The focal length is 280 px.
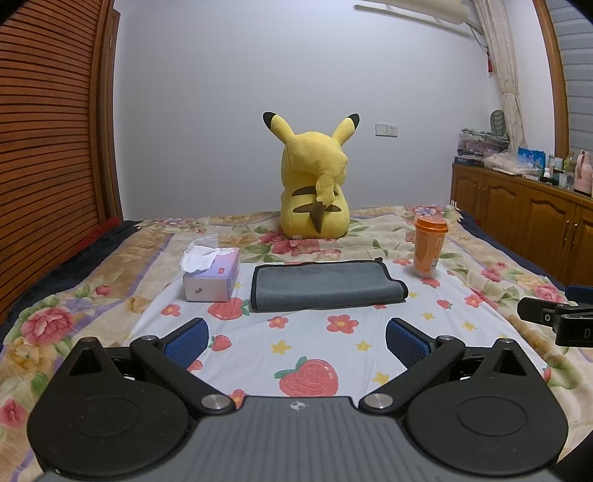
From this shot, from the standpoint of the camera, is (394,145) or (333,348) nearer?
(333,348)

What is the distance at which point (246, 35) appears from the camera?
52.98 inches

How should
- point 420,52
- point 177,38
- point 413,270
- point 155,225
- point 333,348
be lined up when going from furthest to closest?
point 420,52 → point 177,38 → point 155,225 → point 413,270 → point 333,348

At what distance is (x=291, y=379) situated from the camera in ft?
1.068

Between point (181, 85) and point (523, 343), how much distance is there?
2040 mm

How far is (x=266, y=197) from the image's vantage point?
179.4 cm

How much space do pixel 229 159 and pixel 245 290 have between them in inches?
54.14

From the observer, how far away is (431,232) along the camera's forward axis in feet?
1.770

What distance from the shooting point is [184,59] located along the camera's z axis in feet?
4.459

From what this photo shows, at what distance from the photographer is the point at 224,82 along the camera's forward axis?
1466 mm

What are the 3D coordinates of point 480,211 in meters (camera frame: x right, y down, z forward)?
(1.198, -0.296, 1.529)

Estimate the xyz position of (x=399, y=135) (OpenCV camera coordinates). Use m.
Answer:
(0.687, -0.837, 1.693)

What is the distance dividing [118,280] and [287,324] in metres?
0.433

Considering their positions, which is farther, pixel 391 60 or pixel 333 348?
pixel 391 60

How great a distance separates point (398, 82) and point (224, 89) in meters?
1.178

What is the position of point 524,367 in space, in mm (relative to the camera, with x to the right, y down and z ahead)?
(74, 37, 62)

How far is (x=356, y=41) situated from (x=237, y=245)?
163.7cm

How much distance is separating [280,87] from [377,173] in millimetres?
874

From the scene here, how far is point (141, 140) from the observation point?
1.541 metres

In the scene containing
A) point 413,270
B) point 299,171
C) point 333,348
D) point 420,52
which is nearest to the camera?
point 333,348

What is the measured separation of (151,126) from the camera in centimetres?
151.4

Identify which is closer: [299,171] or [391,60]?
[299,171]

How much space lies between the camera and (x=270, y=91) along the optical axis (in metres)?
1.527
